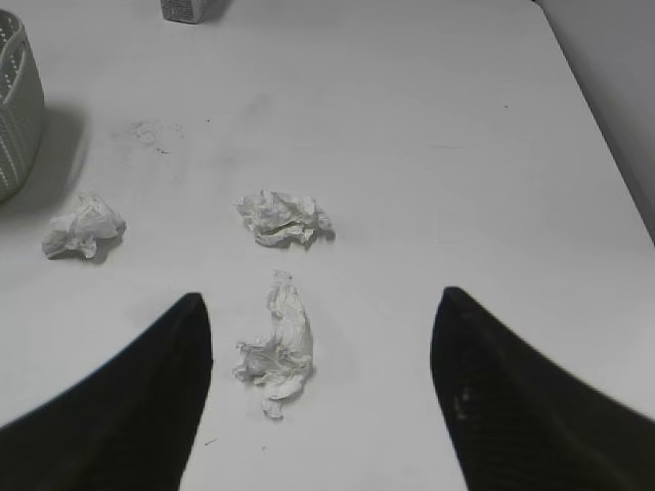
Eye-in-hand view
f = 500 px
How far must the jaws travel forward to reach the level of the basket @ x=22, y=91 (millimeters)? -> I'd say 268 mm.
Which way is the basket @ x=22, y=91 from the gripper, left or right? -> I'd say left.
